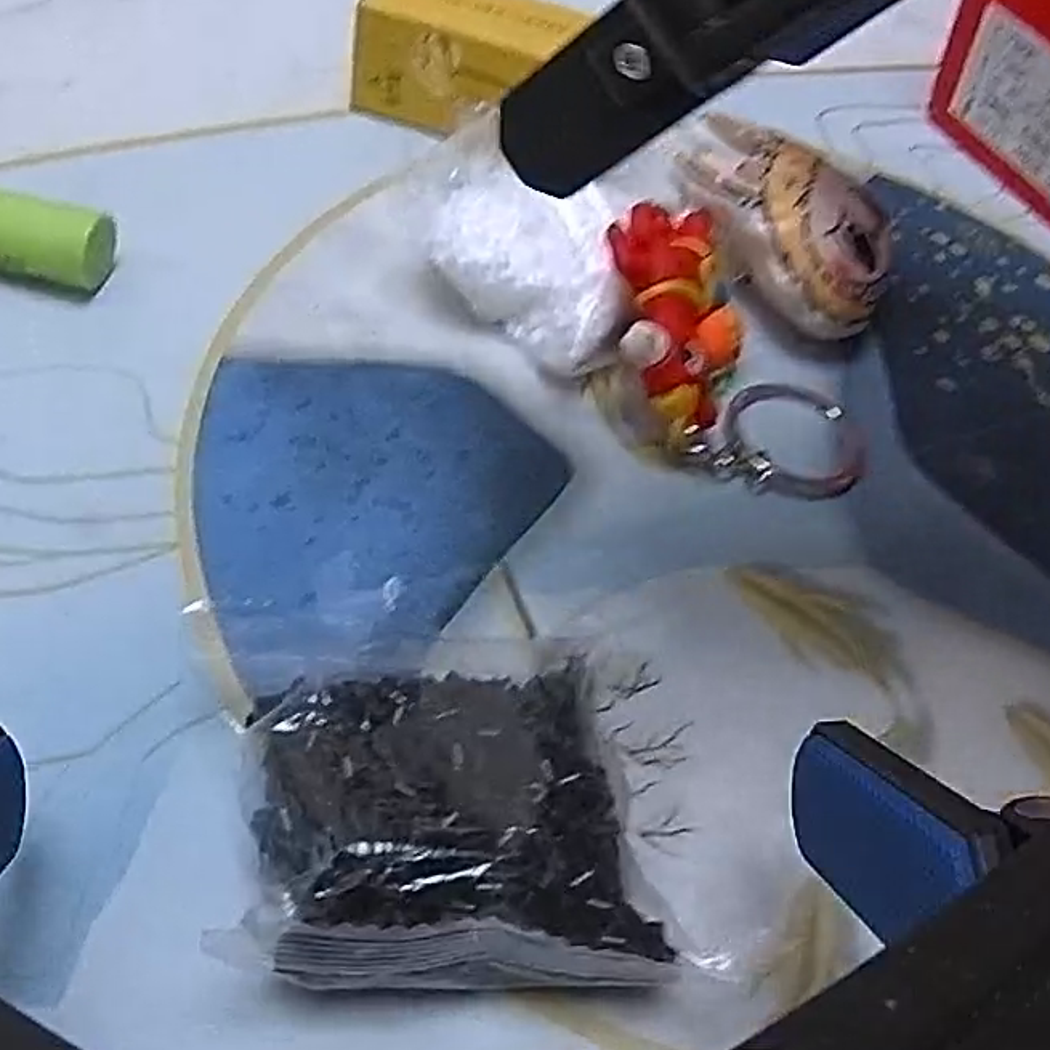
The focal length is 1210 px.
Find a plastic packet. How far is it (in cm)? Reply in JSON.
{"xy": [436, 800], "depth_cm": 15.0}
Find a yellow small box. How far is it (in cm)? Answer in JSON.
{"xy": [436, 48], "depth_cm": 28.4}
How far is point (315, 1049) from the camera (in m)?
0.15
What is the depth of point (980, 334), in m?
0.27
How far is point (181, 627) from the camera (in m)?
0.20
